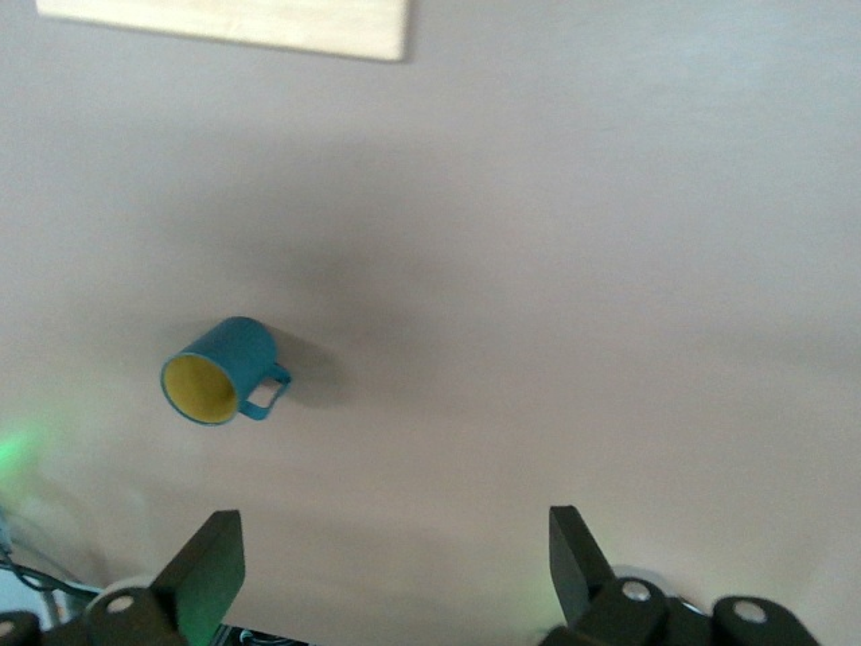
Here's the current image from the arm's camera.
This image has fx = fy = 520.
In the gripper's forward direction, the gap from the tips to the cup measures 35.9 cm.
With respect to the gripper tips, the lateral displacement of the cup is 21.1 cm to the left.
